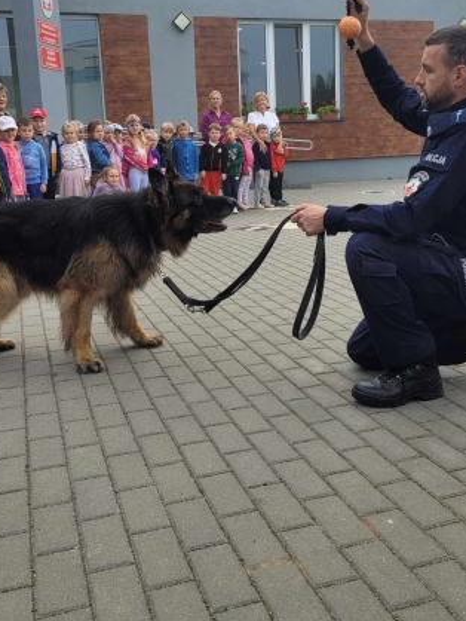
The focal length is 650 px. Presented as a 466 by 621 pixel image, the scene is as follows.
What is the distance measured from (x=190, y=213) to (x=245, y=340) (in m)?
1.14

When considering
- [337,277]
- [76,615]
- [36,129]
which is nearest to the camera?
[76,615]

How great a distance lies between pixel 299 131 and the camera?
17.7m

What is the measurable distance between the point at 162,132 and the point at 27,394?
978cm

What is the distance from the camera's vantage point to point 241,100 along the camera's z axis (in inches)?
675

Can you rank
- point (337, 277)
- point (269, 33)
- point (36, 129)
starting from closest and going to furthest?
point (337, 277)
point (36, 129)
point (269, 33)

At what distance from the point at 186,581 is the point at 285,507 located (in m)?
0.57

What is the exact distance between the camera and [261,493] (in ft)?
9.20

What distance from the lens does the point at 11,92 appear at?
49.7 ft

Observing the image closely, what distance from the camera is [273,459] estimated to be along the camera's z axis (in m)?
3.10

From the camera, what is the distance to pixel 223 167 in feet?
44.0

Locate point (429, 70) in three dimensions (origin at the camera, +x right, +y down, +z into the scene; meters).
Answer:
(1.09, -1.33, 3.50)

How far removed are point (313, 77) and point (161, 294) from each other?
13148 mm

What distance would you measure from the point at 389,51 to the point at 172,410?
17.0m

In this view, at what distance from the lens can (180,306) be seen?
6.24m

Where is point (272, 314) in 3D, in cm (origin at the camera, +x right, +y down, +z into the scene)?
(35, 3, 580)

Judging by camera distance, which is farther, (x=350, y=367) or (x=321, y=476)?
(x=350, y=367)

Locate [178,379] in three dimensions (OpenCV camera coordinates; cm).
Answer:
(-35, 44, 426)

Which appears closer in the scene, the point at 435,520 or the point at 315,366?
the point at 435,520

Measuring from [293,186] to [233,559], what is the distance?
16.0m

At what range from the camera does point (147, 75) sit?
52.2 ft

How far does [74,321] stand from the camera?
175 inches

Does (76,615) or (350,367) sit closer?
(76,615)
